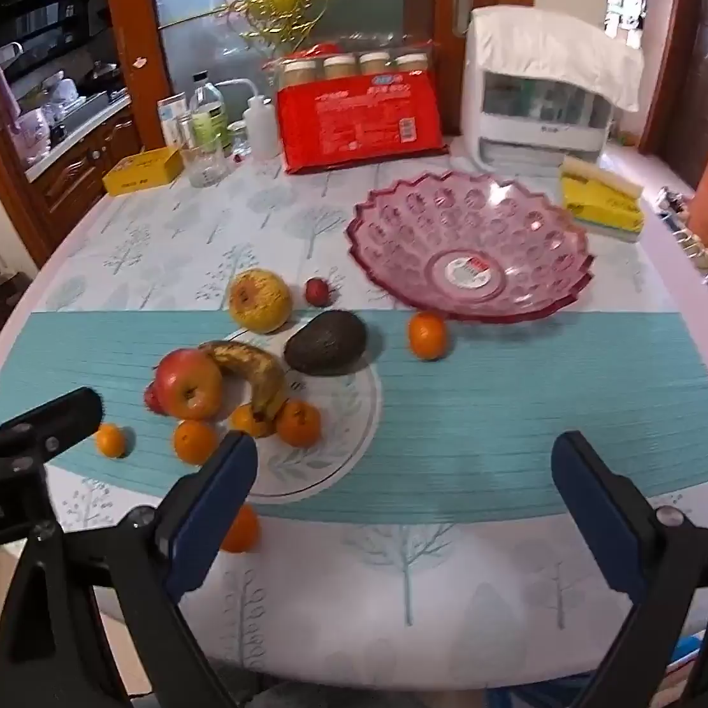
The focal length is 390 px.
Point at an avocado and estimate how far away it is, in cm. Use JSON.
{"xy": [326, 341], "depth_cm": 34.8}
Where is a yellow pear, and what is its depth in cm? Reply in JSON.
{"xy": [259, 300], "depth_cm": 37.4}
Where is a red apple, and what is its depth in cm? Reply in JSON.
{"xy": [187, 382], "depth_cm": 30.5}
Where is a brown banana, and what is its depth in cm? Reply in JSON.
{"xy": [250, 366], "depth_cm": 34.2}
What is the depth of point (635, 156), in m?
2.563
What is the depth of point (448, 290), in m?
0.449
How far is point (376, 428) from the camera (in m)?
0.340
